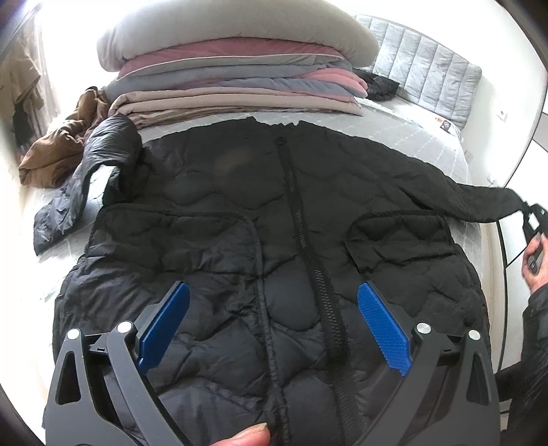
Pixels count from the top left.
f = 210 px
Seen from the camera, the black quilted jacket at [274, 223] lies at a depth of 26 cm.
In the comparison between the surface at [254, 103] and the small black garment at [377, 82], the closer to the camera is the surface at [254, 103].
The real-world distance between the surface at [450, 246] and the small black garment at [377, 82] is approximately 128 cm.
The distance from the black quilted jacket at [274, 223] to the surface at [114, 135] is 27 cm.
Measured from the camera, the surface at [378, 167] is 38 cm away.
